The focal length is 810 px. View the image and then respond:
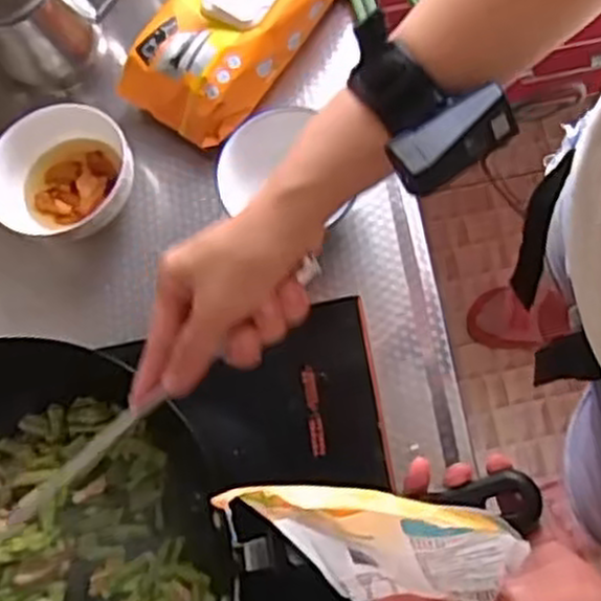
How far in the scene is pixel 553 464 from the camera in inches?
54.56

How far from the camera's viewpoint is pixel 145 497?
25.16 inches

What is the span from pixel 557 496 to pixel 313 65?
0.843 m

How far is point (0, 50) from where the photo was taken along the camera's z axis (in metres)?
0.788

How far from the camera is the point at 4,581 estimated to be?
626 millimetres

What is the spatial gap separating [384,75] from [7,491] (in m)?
0.415

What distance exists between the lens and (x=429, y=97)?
0.423m

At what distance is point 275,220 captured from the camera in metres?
0.441

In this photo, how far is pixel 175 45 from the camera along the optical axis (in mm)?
738

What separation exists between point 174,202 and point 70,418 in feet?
0.750

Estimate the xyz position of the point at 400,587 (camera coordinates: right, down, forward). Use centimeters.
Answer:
(5.5, 14.7, 46.1)

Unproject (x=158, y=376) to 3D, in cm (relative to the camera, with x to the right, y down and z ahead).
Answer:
(-8.1, 4.0, 50.7)

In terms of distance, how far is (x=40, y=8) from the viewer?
0.726 m

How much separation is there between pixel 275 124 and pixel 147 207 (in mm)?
148

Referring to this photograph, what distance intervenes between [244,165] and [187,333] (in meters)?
0.279

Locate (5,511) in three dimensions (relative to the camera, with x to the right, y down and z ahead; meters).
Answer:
(-0.203, 0.141, 0.638)

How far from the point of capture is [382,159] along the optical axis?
1.454ft
